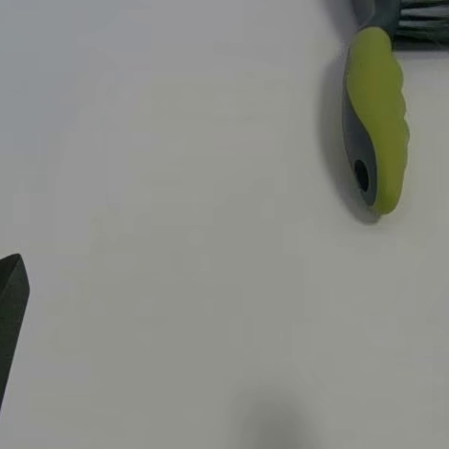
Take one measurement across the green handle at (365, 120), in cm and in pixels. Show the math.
Physical span ≈ 2.7 cm
Opposite edges: (343, 120), (405, 120)
Span in pixels = 405 - 343 = 62 px
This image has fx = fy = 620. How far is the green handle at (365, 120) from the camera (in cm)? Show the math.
Depth = focal length · physical span / span in pixels = 620 · 2.7 / 62 = 27.0 cm
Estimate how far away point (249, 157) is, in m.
0.298
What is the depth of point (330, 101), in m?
0.330
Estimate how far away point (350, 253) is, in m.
0.254
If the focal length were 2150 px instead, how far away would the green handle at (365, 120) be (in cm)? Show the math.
Depth = focal length · physical span / span in pixels = 2150 · 2.7 / 62 = 93.6 cm
